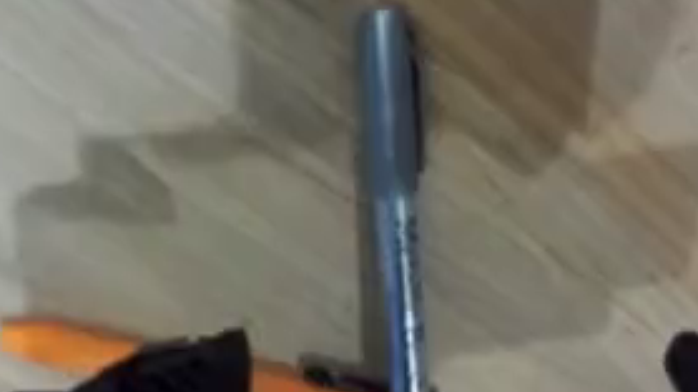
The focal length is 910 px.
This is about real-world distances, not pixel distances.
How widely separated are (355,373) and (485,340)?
39mm

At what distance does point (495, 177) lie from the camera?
24.8cm

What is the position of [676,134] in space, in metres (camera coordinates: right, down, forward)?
(0.087, -0.016, 0.258)

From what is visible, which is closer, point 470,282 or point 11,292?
point 11,292

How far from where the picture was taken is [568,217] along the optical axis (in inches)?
10.16

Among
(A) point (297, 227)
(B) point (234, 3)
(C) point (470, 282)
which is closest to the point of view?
(B) point (234, 3)

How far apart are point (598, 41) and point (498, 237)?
5.6cm

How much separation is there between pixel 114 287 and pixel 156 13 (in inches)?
2.74

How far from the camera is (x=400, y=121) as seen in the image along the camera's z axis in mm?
223

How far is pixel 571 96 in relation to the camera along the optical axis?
24.5 cm

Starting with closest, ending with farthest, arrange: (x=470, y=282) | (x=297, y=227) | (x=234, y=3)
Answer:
(x=234, y=3)
(x=297, y=227)
(x=470, y=282)

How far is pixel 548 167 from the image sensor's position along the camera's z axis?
0.823 ft

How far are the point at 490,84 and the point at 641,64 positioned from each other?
0.04 m

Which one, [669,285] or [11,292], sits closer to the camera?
[11,292]

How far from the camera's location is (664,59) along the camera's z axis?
248 millimetres

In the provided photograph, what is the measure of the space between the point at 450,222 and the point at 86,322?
3.94 inches

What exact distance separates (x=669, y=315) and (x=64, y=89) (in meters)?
0.18

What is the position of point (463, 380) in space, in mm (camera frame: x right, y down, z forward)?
(33, 55, 270)

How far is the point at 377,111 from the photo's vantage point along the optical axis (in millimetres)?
222

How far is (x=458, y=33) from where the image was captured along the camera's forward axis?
0.757ft

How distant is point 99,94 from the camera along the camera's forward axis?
0.696ft

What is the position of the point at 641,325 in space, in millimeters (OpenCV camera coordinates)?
(86, 39, 278)

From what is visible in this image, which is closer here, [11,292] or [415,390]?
[11,292]
